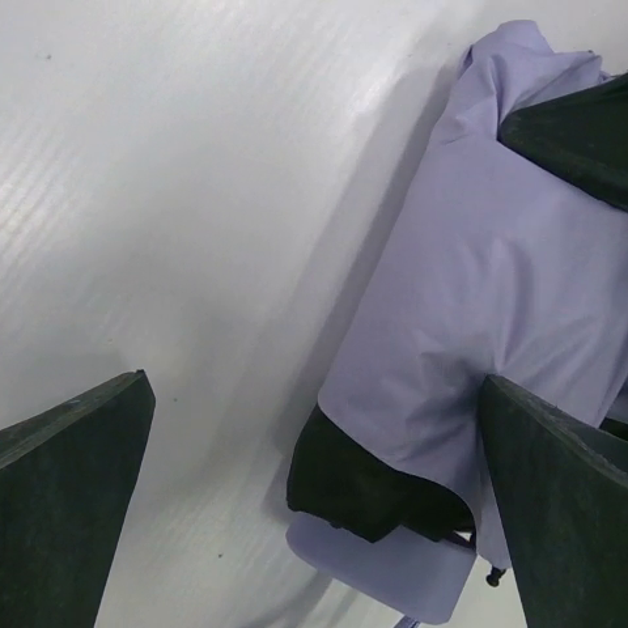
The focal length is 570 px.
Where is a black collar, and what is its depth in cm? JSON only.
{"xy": [361, 484], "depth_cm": 15.2}
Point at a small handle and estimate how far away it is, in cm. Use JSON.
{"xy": [381, 565], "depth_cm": 15.9}
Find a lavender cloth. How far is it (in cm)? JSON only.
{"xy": [505, 288], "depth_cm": 14.8}
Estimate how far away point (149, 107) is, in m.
0.155
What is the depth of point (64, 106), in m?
0.146
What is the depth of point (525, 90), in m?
0.160
